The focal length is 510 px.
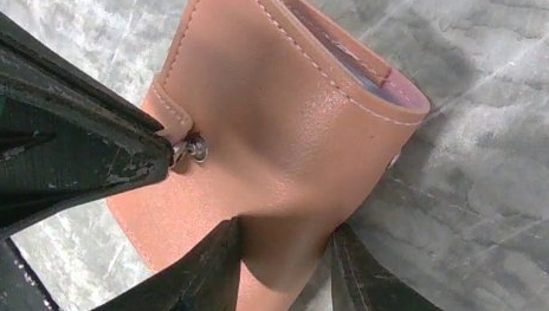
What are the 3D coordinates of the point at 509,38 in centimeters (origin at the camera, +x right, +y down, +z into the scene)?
(5.4, -2.7, 11.5)

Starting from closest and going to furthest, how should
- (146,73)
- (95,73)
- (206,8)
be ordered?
(206,8)
(146,73)
(95,73)

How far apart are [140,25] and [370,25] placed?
0.335 ft

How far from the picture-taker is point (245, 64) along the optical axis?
0.133m

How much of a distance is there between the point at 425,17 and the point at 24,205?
10.8cm

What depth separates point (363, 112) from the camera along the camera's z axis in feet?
0.377

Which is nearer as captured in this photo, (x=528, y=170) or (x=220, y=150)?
(x=528, y=170)

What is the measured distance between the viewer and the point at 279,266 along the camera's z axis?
0.144 meters

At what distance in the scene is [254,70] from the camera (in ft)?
0.432

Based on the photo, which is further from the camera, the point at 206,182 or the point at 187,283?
the point at 206,182

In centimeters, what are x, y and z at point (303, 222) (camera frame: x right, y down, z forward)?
(0.8, 1.8, 13.3)

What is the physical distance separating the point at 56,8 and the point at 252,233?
0.530ft

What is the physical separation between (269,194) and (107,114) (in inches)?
1.77

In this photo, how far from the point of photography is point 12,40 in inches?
4.24

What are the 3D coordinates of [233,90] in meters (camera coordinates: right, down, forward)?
(-0.011, -0.017, 0.138)

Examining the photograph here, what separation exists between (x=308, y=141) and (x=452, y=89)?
0.038 meters

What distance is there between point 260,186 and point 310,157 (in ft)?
0.063

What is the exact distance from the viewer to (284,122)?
0.421ft

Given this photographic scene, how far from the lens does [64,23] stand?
239 millimetres

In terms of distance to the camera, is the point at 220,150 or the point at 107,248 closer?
the point at 220,150

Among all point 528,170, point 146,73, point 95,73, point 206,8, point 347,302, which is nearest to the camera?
point 347,302

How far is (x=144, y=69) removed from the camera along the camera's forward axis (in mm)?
205

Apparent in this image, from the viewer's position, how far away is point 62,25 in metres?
0.240
